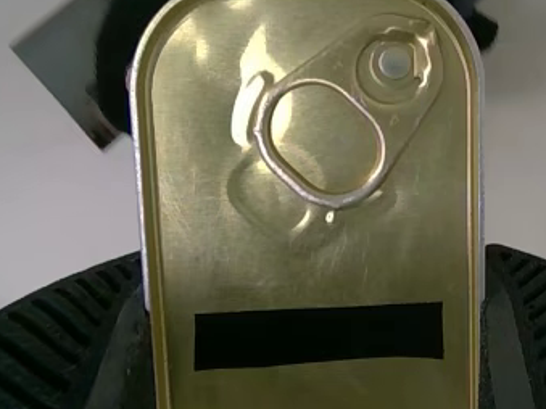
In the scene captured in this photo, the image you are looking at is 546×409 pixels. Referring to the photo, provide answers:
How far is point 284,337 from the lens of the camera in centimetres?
10.4

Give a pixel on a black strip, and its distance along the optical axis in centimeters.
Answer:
[319,337], 10.3 centimeters

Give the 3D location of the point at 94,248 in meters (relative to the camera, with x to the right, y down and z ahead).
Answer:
(-0.075, 0.019, 0.285)

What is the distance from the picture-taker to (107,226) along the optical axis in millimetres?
286

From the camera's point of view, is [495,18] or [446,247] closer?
[446,247]

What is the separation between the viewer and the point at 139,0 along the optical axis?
305 mm

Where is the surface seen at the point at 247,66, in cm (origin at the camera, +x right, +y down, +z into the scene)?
(-0.4, -2.2, 10.3)

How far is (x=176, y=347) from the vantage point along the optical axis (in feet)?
0.346

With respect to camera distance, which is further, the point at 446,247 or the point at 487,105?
the point at 487,105

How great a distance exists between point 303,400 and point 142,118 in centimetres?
5.2

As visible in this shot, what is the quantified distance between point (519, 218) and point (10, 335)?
0.215 meters

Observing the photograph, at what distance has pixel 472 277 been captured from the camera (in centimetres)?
10.0

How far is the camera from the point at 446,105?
10.0 cm

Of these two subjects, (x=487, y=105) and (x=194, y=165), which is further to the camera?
(x=487, y=105)

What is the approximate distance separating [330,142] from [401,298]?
2.8 centimetres

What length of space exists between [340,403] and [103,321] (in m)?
0.039

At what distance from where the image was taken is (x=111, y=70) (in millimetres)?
300

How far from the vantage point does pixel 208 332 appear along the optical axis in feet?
0.344
